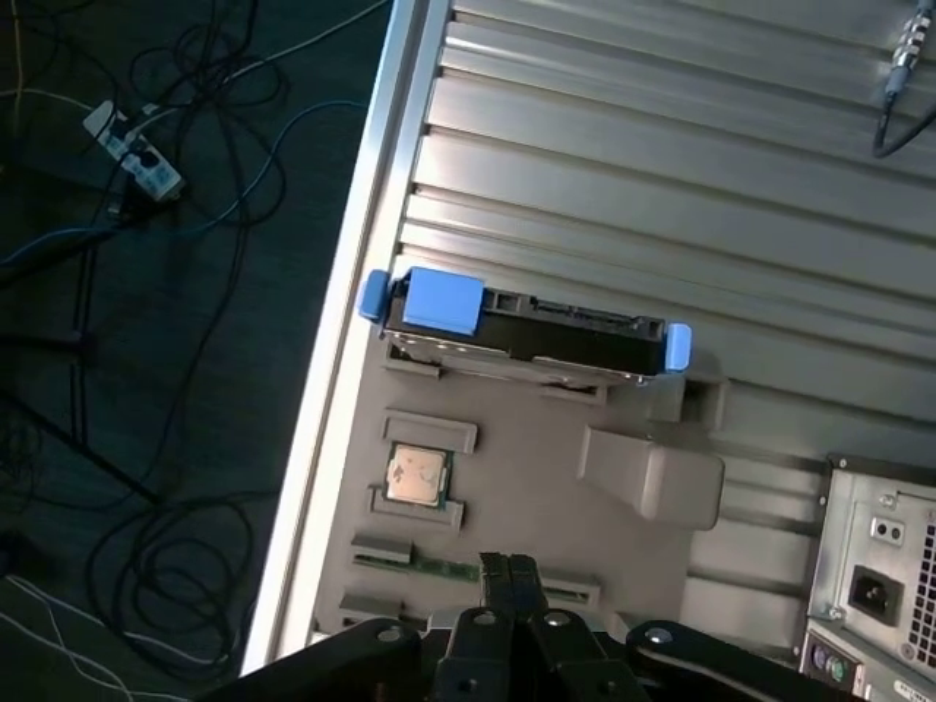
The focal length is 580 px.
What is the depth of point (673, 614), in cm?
34.8
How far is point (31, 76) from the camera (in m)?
1.177
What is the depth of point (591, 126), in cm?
37.0
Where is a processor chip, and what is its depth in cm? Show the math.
Position in the image: (417, 471)
Edge pixels: (388, 471), (446, 480)
Size in pixels = √((446 − 388)² + (480 − 471)²) = 59 px
Actual size ≈ 3.4 cm
Distance from the camera = focal length × actual size ÷ size in pixels = 580 × 3.4 ÷ 59 = 33.4 cm
